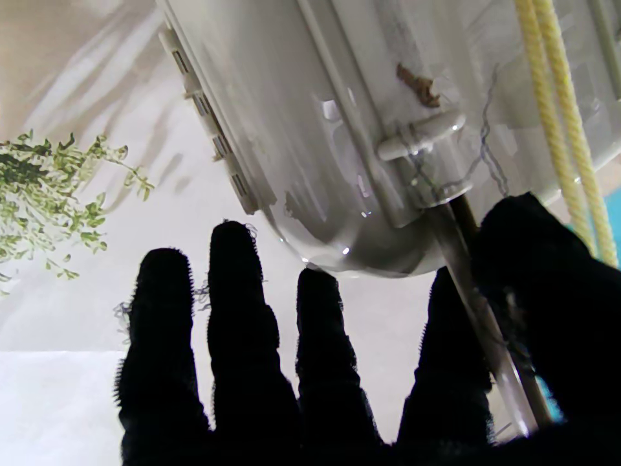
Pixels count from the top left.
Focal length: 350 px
1. Which of these is closer to the viewer: the point at (70,85) or the point at (456,226)?
the point at (456,226)
2. Can you tell how much farther the camera is from the point at (105,336) than from the point at (291,107) (centimetres)?
~20.7 centimeters
3. From the camera, how far is the point at (70,340) (centimetres)?
~29.2 centimeters
4. How far does the camera sit from the point at (115,75) (centimetres)?
~29.0 centimeters
5. What's the distance to the point at (550,63) from the camera position (centimetres)?
~10.6 centimeters
